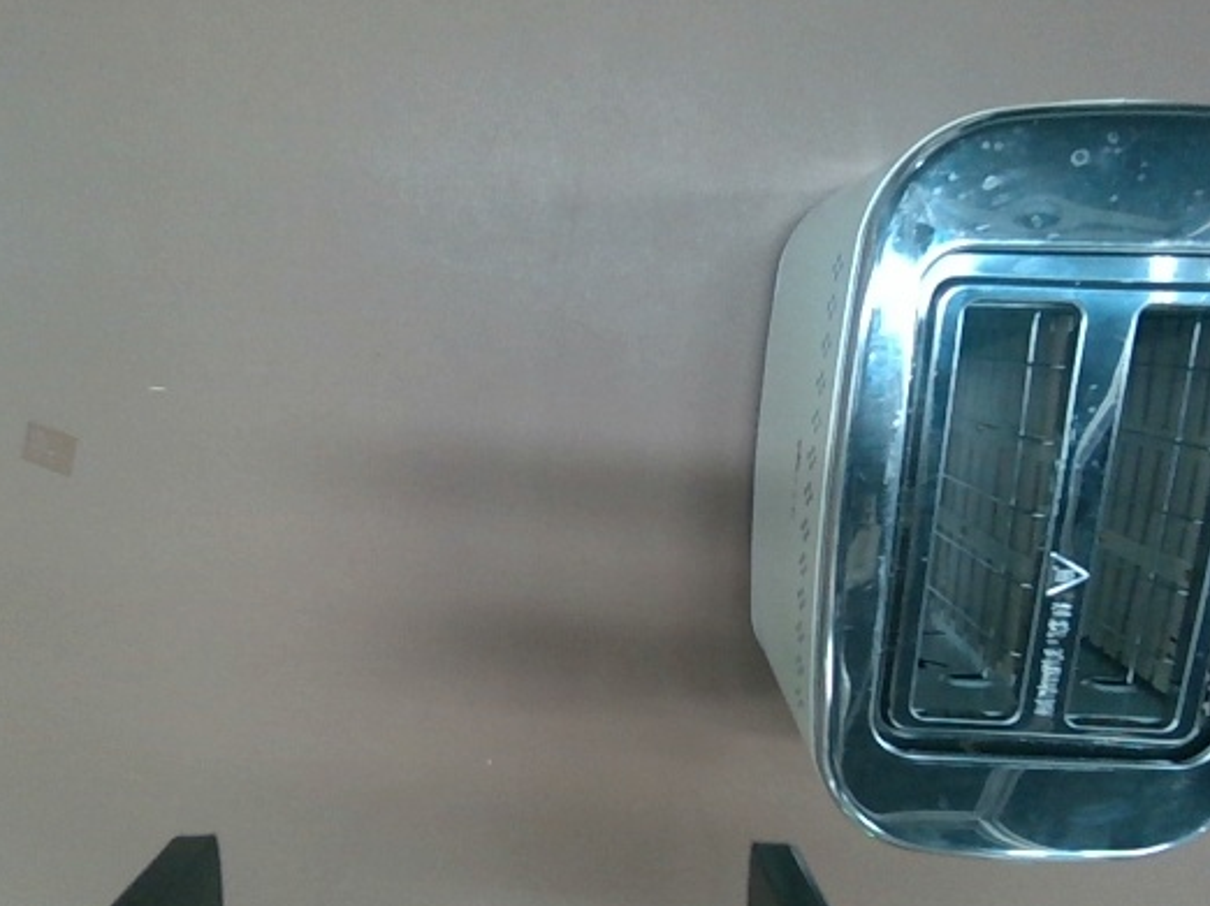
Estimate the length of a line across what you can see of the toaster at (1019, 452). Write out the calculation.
Actual span ≈ 24.6 cm
Edges: (1019, 110), (1019, 856)
Apparent span = 856 - 110 = 746 px
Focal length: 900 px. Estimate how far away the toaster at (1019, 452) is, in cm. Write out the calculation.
Distance = focal length · actual span / apparent span = 900 · 24.6 / 746 = 29.7 cm
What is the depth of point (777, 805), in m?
0.52
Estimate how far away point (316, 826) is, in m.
0.54
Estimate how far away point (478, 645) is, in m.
0.50
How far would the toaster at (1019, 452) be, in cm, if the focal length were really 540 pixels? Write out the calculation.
Distance = focal length · actual span / apparent span = 540 · 24.6 / 746 = 17.8 cm
